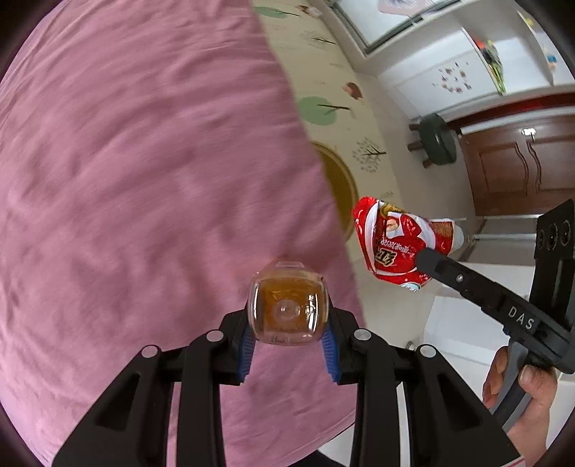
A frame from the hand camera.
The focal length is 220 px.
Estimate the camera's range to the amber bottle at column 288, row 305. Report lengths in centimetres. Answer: 8.0 centimetres.
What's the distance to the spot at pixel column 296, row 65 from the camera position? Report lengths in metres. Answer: 0.792 metres.
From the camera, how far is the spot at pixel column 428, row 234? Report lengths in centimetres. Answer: 13.9 centimetres.
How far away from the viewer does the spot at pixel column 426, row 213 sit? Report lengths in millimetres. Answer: 1236 millimetres.
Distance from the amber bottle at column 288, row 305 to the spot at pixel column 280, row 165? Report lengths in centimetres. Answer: 15.6 centimetres.
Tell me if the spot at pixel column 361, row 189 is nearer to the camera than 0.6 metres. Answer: Nope.
